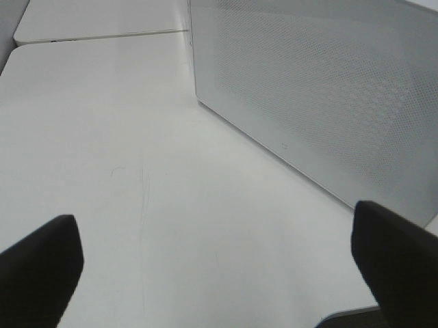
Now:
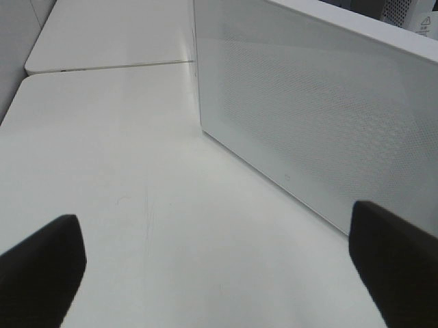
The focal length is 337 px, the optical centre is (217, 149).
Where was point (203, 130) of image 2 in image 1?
[199, 101]
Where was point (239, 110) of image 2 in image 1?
[234, 78]
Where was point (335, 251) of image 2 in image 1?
[331, 219]
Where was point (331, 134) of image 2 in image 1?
[329, 100]
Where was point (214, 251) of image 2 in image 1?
[210, 220]
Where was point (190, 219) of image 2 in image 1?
[186, 189]
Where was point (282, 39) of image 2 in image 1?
out of view
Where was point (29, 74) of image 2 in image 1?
[18, 44]
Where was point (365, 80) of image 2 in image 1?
[365, 40]
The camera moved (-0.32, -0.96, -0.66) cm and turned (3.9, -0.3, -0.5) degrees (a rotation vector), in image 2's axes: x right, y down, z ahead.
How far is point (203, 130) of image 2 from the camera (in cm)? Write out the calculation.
Match in image 1: (199, 101)
Lens distortion: small
Without the rotation = (199, 101) rotated by (-3.9, 0.3, 0.5) degrees = (201, 124)
Shift in y = 124 - 130 = -6 px, too small to triangulate
Depth by eye ≈ 56.2 cm
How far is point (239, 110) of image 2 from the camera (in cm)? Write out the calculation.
Match in image 1: (234, 78)
Lens distortion: small
Without the rotation = (234, 78) rotated by (-3.9, 0.3, 0.5) degrees = (236, 102)
Shift in y = 102 - 110 = -8 px, too small to triangulate
Depth by eye ≈ 44.8 cm
